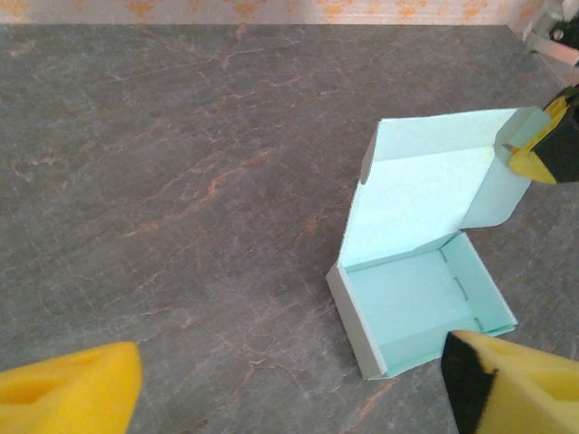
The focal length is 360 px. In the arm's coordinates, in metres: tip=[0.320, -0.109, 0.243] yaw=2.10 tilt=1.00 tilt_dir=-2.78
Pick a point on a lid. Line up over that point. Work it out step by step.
Lid: pixel (425, 176)
Where the gripper would land: (221, 400)
Error right in the picture: about 0.139 m
Error up in the picture: about 0.156 m
Picture right, in the arm's axes = (cos(yaw), sin(yaw)) = (cos(2.10), sin(2.10)) = (-0.505, 0.863)
Picture up, in the arm's axes = (-sin(yaw), cos(yaw)) = (-0.863, -0.505)
Move = error right * picture right + error up * picture up = 0.139 * (-0.505, 0.863) + 0.156 * (-0.863, -0.505) = (-0.205, 0.041) m
Target = tip + move = (0.320, -0.109) + (-0.205, 0.041) = (0.115, -0.068) m
Length of the move = sqrt((-0.205)^2 + 0.041^2) = 0.209 m
Already lined up (within 0.02 m)? 0.209 >= 0.02, so no
